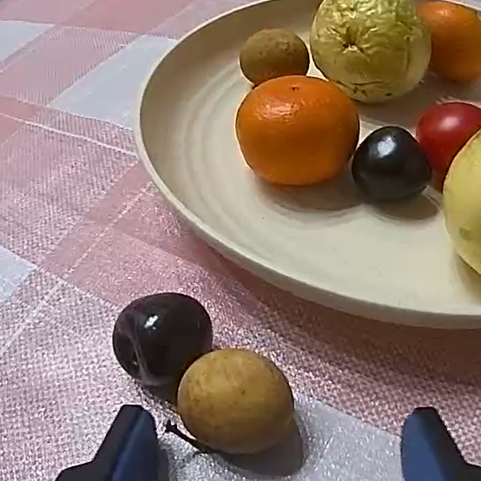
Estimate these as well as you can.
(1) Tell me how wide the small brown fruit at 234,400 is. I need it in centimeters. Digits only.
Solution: 2.6
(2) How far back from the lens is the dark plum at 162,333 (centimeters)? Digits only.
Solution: 12.2
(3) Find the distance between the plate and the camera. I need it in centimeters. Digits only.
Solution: 15.9
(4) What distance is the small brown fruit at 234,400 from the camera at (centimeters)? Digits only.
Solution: 11.1
